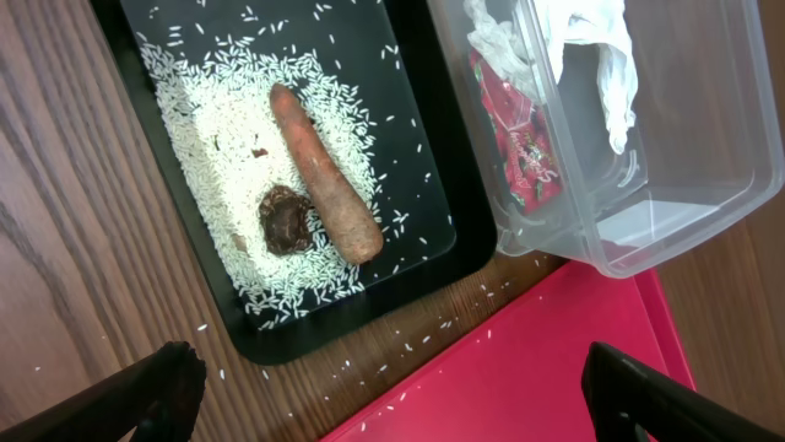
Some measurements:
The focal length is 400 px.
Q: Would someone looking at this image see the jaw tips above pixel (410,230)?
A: no
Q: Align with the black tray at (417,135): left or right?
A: right
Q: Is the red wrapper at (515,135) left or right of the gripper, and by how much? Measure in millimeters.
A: right 97
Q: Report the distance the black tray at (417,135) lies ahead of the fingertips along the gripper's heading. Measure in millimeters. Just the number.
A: 229
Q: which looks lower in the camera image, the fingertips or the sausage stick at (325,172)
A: the fingertips
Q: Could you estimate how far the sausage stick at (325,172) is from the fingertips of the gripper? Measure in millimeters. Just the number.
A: 176
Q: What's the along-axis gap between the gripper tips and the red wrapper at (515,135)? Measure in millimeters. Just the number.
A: 241
